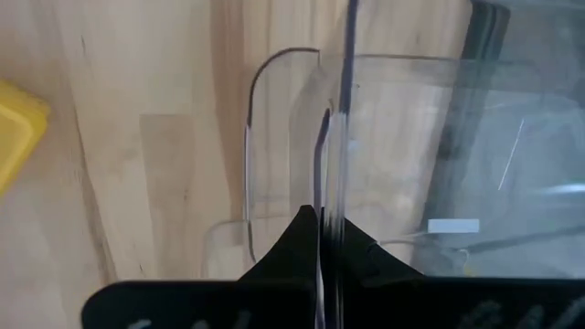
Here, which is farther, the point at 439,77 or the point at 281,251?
the point at 439,77

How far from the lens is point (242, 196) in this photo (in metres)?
0.324

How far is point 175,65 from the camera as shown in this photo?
261 mm

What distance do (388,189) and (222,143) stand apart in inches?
8.07

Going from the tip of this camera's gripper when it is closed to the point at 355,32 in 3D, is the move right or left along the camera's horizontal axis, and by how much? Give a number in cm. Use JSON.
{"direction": "right", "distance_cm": 5.5}

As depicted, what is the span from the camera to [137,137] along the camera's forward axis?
0.897 ft

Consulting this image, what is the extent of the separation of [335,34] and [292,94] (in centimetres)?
7.2

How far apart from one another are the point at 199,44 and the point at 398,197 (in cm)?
27.9

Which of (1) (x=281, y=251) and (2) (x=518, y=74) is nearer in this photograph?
(1) (x=281, y=251)

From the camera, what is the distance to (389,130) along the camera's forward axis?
33.8 centimetres

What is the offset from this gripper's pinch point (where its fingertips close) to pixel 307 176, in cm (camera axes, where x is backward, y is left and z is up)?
(-22.6, -0.9, 0.6)

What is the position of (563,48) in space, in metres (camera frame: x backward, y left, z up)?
(-0.320, -0.297, 0.128)

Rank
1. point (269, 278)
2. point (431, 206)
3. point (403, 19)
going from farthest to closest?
point (431, 206), point (403, 19), point (269, 278)

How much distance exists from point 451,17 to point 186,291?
1.230 feet

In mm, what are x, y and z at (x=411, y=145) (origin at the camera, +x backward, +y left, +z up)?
(-348, -143, 24)

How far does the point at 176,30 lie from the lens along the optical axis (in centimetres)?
25.1

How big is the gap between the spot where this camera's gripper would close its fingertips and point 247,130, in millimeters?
207

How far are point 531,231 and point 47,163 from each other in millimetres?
536

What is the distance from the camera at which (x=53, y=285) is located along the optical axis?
289 millimetres

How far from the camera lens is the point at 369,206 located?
36.3 cm

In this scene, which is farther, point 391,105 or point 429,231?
point 429,231

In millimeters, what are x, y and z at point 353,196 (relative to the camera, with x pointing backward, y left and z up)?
(-356, -75, -36)

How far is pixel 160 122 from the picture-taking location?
276 mm

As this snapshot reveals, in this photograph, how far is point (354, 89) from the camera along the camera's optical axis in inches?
12.49

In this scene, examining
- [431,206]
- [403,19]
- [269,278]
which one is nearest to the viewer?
[269,278]

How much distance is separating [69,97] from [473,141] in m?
0.414

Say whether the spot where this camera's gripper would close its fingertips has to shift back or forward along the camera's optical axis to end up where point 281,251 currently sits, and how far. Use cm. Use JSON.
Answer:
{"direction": "back", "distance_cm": 4.0}
